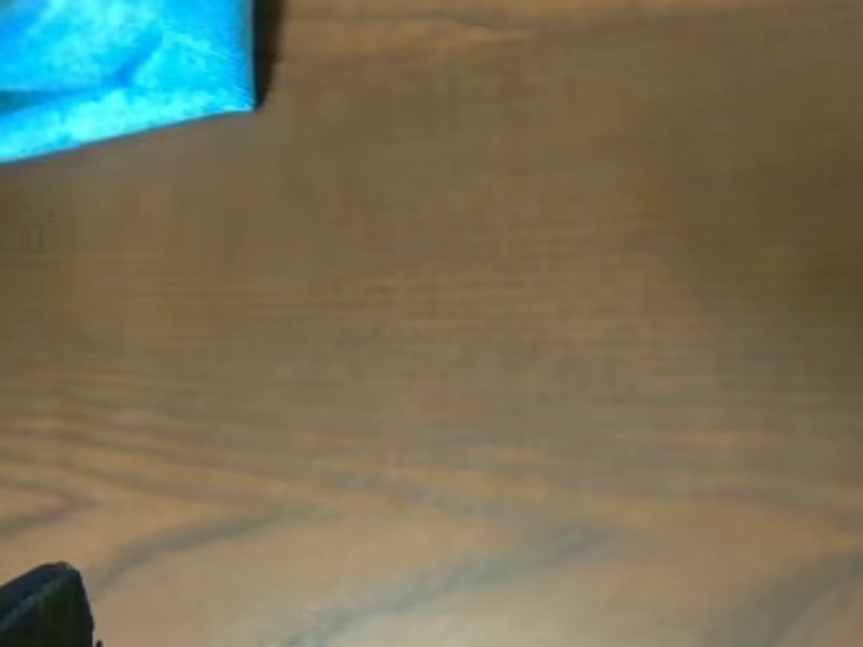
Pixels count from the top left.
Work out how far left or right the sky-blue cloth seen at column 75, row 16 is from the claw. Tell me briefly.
It's 16.4 cm left.

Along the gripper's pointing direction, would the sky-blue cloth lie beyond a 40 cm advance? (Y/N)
N

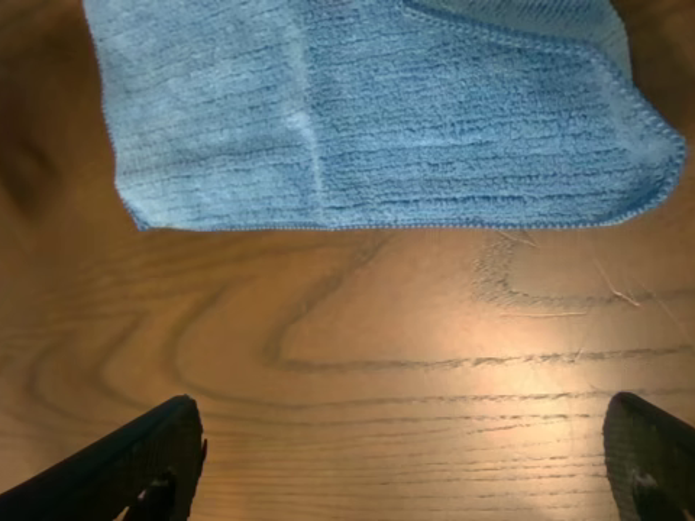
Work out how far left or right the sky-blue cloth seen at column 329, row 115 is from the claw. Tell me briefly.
It's 3.0 cm left.

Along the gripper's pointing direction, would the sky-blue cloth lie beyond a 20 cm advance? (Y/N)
N

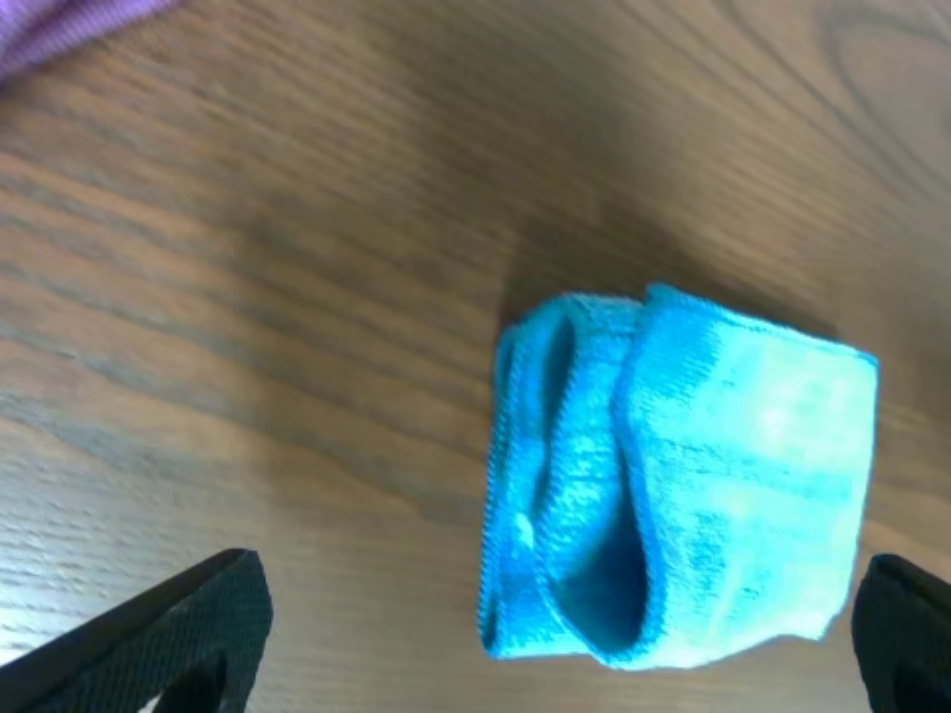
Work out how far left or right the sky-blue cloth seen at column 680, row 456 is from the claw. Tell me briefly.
It's 3.9 cm right.

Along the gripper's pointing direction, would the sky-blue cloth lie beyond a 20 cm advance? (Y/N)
N

